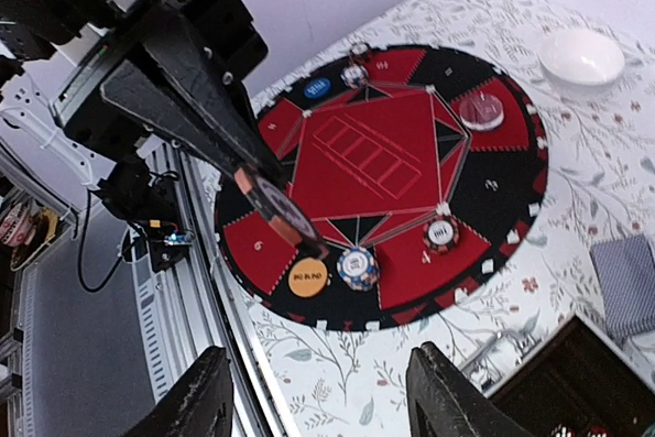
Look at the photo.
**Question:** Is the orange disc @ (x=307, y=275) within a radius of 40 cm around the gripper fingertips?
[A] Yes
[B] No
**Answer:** [A] Yes

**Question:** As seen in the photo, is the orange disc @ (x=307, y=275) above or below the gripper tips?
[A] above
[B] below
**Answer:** [A] above

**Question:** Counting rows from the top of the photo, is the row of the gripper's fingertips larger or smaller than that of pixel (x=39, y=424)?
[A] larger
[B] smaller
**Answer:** [B] smaller

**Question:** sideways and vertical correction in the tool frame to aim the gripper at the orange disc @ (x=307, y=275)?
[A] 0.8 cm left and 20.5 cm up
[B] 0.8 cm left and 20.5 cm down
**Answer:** [B] 0.8 cm left and 20.5 cm down

